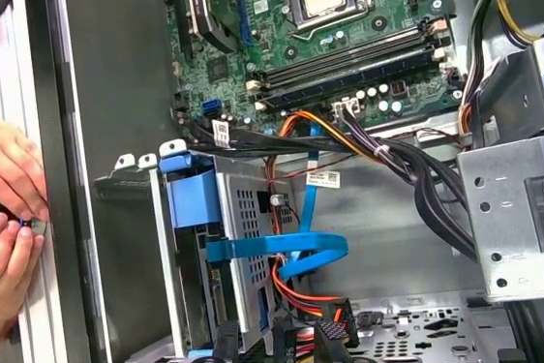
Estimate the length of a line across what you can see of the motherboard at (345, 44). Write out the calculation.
Real size ≈ 25.4 cm
Edge pixels: (171, 44), (451, 44)
Size in the image = 451 − 171 = 280 px
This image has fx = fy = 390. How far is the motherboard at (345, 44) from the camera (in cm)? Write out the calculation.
Depth = focal length × real size / size in the image = 390 × 25.4 / 280 = 35.4 cm
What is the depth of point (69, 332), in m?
0.218
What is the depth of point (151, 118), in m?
0.324
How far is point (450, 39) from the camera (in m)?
0.276
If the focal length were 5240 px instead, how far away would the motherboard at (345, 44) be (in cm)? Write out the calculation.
Depth = focal length × real size / size in the image = 5240 × 25.4 / 280 = 475.3 cm
